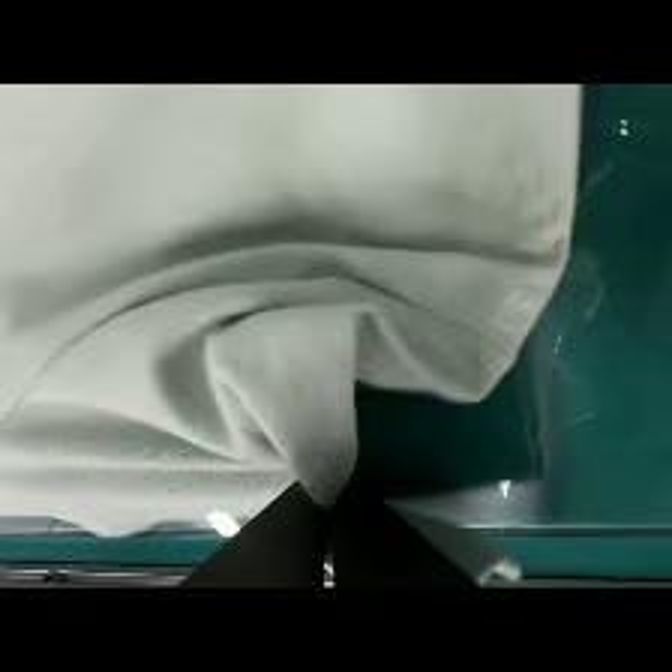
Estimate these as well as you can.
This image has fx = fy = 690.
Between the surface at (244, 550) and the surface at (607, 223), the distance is eight centimetres.
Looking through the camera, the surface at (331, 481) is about fifteen centimetres away.
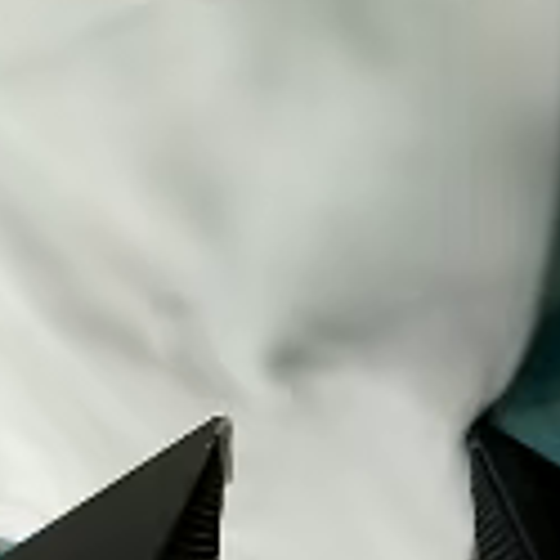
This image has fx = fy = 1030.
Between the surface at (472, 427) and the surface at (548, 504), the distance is four centimetres.
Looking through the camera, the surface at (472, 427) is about seventeen centimetres away.
